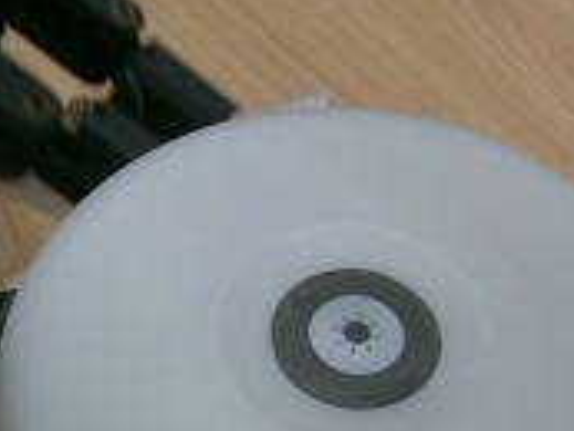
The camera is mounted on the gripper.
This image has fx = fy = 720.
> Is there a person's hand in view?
No, none visible
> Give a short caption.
A large round white object with a dark ring at its centre sits above a wood-grain surface, with black parts behind it.
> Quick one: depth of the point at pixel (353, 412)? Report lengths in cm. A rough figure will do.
About 7cm from the camera.
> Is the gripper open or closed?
Can't tell from this view
